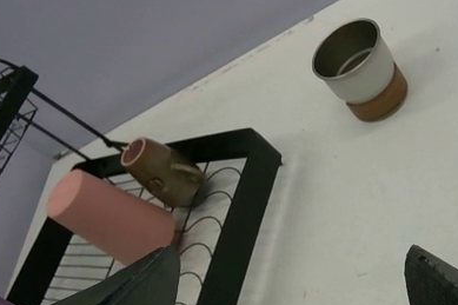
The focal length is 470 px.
- Would the salmon-pink tumbler be close enough for the gripper if its fingertips can move just 800 mm? True or false?
- True
- Would you say the brown cup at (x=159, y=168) is to the right of my fingertips? True or false?
- False
- To reach the brown cup, which vertical direction in the picture must the salmon-pink tumbler travel?
- Up
- Would the fingertips undershoot the level of the brown cup were the gripper moved 510 mm forward along its axis? True or false?
- False
